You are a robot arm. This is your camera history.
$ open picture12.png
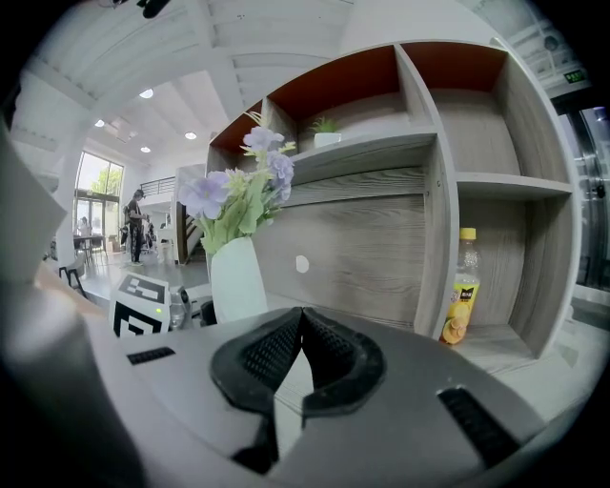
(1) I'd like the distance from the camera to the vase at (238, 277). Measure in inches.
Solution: 6.2 inches
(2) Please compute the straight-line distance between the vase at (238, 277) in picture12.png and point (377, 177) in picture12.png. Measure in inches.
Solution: 12.1 inches
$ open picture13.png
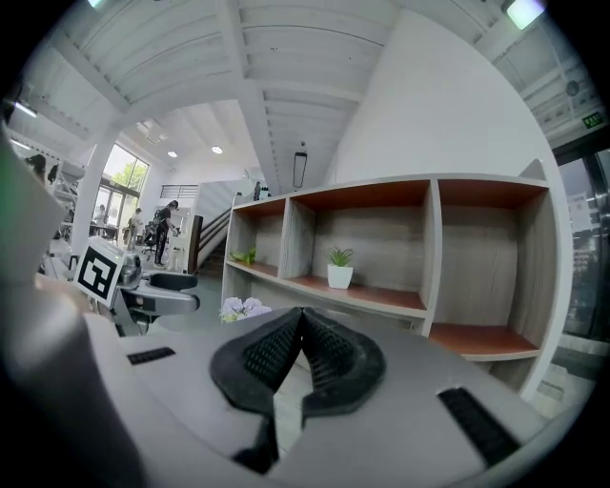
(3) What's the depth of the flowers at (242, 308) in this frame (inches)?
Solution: 11.0 inches
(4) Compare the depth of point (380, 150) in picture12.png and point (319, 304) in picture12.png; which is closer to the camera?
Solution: point (380, 150) in picture12.png
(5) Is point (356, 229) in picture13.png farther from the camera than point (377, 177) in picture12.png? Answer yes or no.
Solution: yes
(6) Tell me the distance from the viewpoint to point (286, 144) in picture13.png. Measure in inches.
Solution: 83.3 inches
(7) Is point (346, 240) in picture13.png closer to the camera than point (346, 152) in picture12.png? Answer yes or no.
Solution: no
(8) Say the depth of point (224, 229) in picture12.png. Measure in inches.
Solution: 5.9 inches
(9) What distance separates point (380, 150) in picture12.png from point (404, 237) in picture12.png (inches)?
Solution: 7.0 inches
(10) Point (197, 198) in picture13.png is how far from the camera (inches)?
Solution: 111.0 inches
